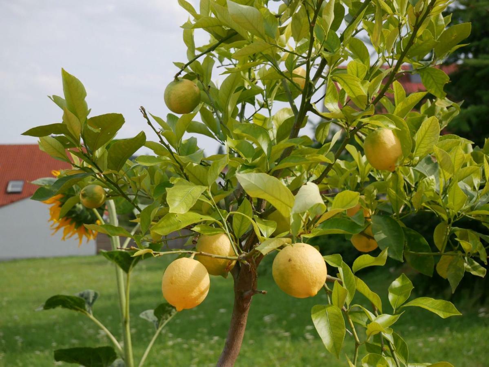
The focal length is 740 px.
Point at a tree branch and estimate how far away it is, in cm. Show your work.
Location: (206, 52)
Edges: (174, 76), (236, 32)
Size in the image = sqrt((236 - 174)^2 + (76 - 32)^2) = 76 px
Actual size: about 10.9 cm
Depth = focal length * actual size / size in the image = 740 * 10.9 / 76 = 106.1 cm
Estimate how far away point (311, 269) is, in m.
0.897
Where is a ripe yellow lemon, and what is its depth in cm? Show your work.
Location: (185, 283)
Edges: (179, 310), (191, 258)
Size in the image = sqrt((191 - 179)^2 + (310 - 258)^2) = 53 px
Actual size: about 6.8 cm
Depth = focal length * actual size / size in the image = 740 * 6.8 / 53 = 94.9 cm
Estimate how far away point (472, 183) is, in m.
1.120
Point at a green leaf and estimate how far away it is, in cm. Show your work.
Location: (178, 222)
Edges: (150, 228), (211, 216)
Size in the image = sqrt((211 - 150)^2 + (228 - 216)^2) = 62 px
Actual size: about 7.7 cm
Depth = focal length * actual size / size in the image = 740 * 7.7 / 62 = 91.9 cm
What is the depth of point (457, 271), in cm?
112.0
